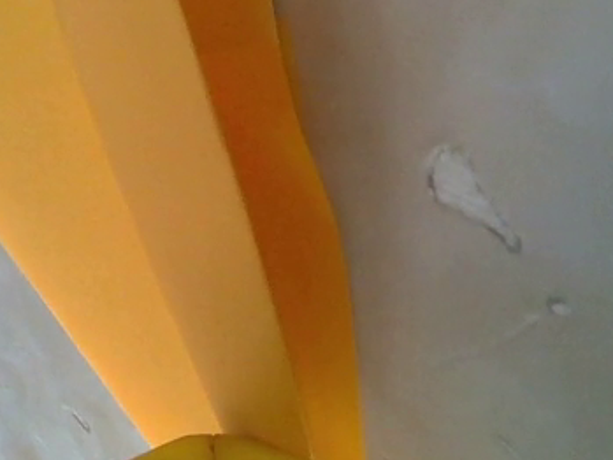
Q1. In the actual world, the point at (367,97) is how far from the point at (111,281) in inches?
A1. Estimated: 2 in.

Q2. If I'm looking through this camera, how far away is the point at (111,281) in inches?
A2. It's 4 in away.

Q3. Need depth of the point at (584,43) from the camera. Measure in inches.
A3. It's 3 in away.

